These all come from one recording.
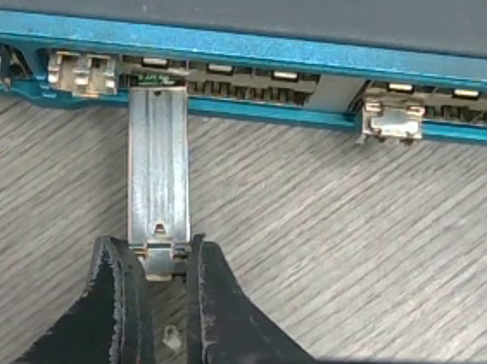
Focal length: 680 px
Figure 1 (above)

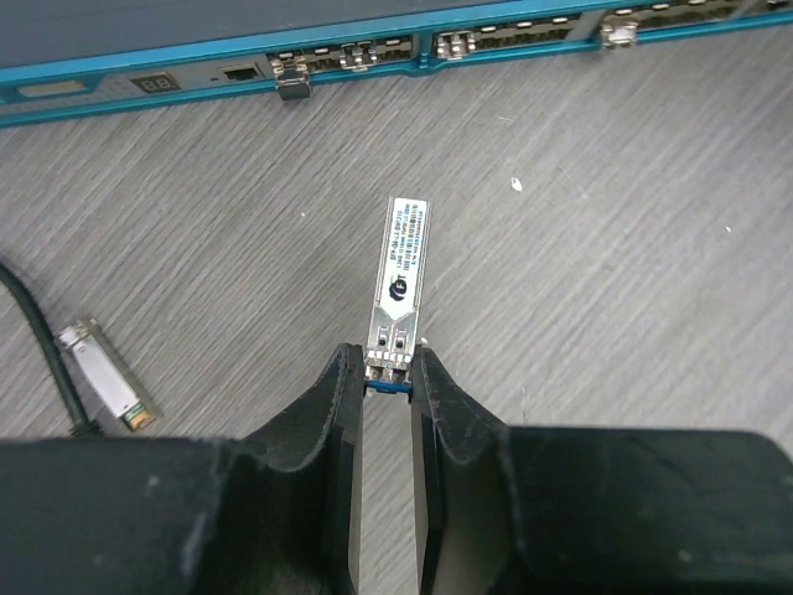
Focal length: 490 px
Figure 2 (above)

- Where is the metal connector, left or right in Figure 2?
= left
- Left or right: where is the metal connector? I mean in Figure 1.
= left
